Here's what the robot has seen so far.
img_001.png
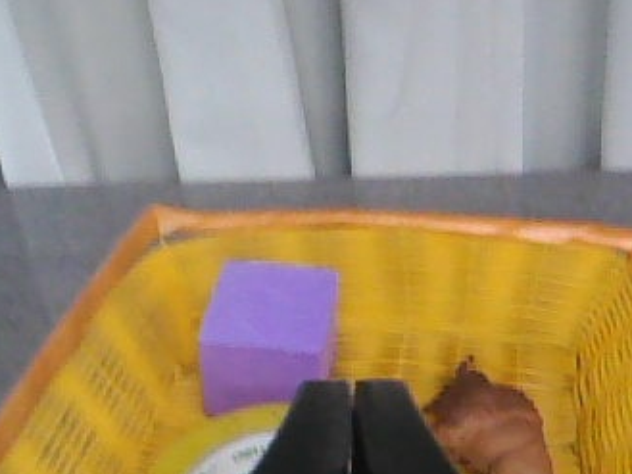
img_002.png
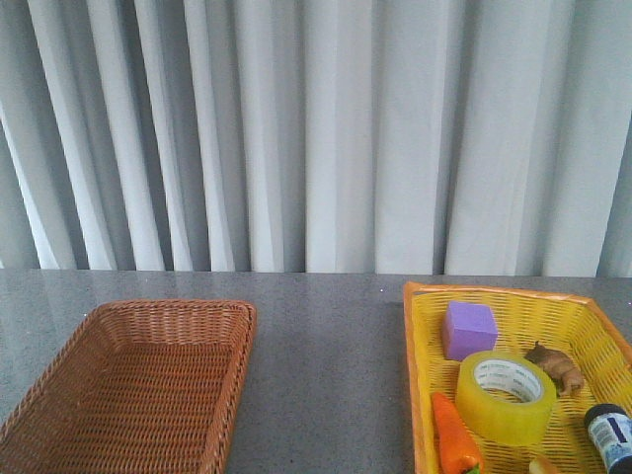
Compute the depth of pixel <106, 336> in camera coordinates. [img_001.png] 477 millimeters
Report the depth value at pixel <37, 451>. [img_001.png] 416 millimeters
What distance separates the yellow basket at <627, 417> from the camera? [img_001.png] 429 millimeters
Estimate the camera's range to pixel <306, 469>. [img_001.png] 90 millimeters
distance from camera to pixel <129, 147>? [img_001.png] 735 millimeters
